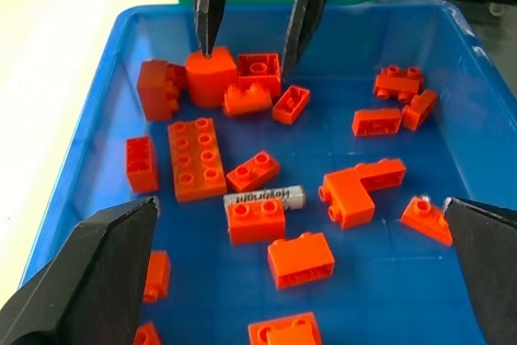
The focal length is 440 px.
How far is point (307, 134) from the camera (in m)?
0.29
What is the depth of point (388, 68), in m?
0.32
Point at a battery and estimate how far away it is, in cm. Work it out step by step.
Pixel: (291, 195)
Opposite edges: (223, 197), (305, 197)
Size in the image = 305 − 223 = 82 px
True size ≈ 4.5 cm
Distance from the camera = focal length × true size / size in the image = 440 × 4.5 / 82 = 24.1 cm
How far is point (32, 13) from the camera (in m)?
0.41
